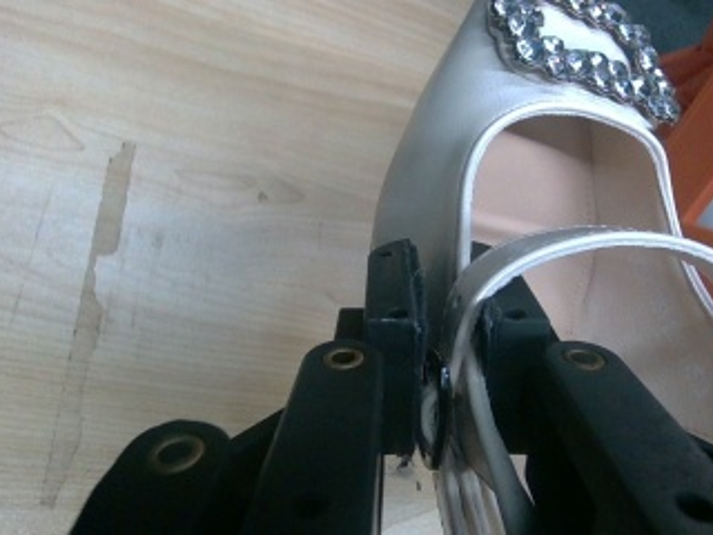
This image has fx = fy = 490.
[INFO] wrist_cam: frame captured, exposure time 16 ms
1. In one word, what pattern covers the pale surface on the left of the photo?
Woodgrain
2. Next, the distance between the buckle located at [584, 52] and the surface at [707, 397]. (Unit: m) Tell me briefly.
Roughly 0.113 meters.
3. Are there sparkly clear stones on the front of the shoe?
Yes, there are.
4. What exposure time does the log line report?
The log line reports an exposure time of 16 ms.
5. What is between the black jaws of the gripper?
A strap of the shoe is between the black jaws.
